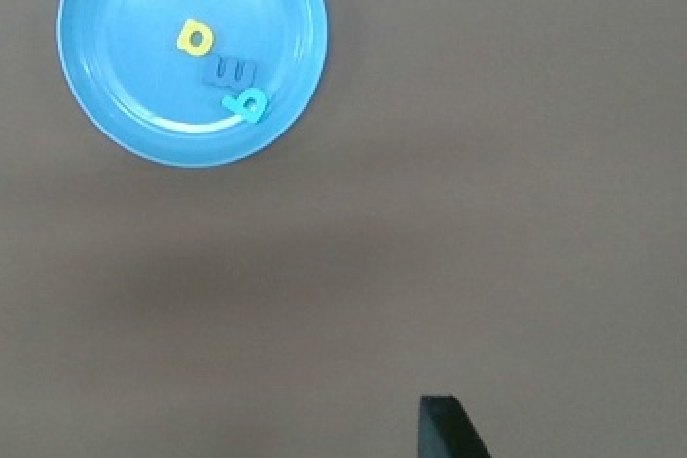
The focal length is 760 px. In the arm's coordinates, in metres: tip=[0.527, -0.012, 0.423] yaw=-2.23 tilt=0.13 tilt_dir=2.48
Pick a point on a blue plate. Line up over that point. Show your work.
Blue plate: at (137, 24)
Going straight down, the gripper lands at: (233, 91)
Error right in the picture ≈ -0.070 m
Error up in the picture ≈ 0.053 m
Picture right, in the arm's axes = (cos(yaw), sin(yaw)) = (cos(-2.23), sin(-2.23)) = (-0.612, -0.790)
Picture up, in the arm's axes = (-sin(yaw), cos(yaw)) = (0.790, -0.612)
Move = error right × picture right + error up × picture up = -0.070 × (-0.612, -0.790) + 0.053 × (0.790, -0.612) = (0.085, 0.023) m
New position = tip + move = (0.527, -0.012) + (0.085, 0.023) = (0.612, 0.011) m
Length of the move = √(0.085² + 0.023²) = 0.088 m
Lined up to begin with (within 0.02 m)? 0.088 ≥ 0.02, so no
